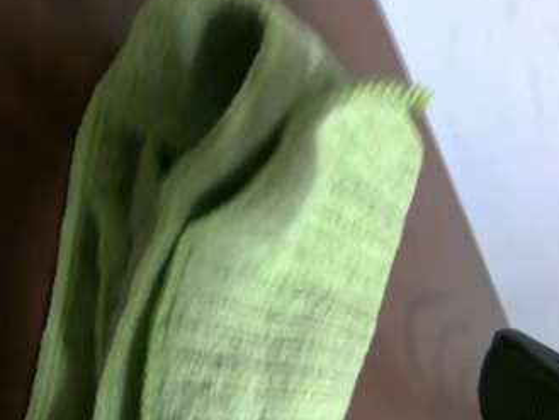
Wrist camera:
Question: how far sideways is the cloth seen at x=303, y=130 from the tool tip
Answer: For the cloth: 1.9 cm to the right.

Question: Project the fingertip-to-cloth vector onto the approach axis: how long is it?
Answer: 4.1 cm or so.

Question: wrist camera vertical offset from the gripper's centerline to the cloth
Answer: I'd say 2.5 cm up.

